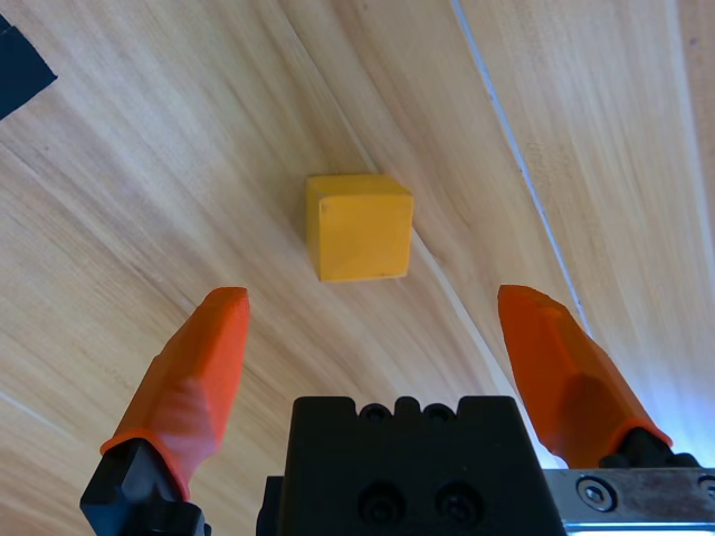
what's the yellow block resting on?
a wood-grain surface
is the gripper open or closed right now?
open
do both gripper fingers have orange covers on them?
Yes, both fingers have orange covers.
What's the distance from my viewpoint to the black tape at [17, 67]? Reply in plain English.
From the lens, the black tape at [17, 67] is about 0.163 meters away.
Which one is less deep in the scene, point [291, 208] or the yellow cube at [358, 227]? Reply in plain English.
When point [291, 208] and the yellow cube at [358, 227] are compared by distance to the camera, the closer is the yellow cube at [358, 227].
